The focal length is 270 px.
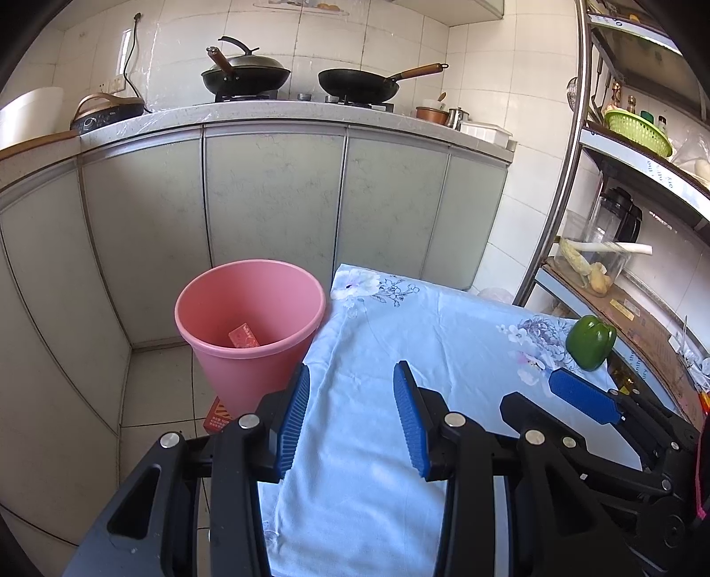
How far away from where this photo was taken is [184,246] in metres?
0.662

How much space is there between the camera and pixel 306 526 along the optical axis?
6.27 inches

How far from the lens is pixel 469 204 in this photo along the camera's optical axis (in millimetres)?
995

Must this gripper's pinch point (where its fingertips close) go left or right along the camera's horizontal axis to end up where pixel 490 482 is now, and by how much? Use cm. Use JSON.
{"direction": "right", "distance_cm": 3.4}

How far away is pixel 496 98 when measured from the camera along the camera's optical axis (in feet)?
2.885

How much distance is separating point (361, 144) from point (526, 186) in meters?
0.730

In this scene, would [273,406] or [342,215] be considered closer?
[273,406]

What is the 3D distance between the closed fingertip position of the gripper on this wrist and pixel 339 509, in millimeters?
143

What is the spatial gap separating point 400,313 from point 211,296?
312mm

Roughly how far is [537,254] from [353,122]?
60.4cm

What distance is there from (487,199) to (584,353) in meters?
0.887

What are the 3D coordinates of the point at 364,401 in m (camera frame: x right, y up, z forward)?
(0.012, -0.105, 0.273)

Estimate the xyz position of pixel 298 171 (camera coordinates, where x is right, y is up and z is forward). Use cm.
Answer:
(-15.1, 35.5, 68.3)

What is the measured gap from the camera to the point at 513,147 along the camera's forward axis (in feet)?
2.939

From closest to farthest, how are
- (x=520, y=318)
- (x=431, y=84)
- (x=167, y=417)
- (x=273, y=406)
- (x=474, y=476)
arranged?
1. (x=474, y=476)
2. (x=273, y=406)
3. (x=520, y=318)
4. (x=167, y=417)
5. (x=431, y=84)

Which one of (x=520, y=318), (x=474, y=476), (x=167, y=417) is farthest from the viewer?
(x=167, y=417)

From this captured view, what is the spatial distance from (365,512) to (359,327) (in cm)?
23.3

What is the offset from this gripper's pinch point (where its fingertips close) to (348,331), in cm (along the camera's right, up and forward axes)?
(-0.7, -0.4, 21.9)

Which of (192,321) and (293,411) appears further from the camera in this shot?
(192,321)

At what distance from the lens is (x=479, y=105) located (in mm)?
978

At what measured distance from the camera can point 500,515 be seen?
0.169 m

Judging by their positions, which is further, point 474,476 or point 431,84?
point 431,84

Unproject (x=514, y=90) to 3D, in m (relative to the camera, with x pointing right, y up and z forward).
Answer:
(0.702, 0.923, 0.778)

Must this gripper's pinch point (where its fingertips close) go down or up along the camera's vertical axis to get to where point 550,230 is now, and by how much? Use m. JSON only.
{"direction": "up", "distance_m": 0.210}

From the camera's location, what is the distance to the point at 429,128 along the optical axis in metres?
0.728

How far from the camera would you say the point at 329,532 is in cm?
15.8

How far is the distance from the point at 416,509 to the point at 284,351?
8.92 inches
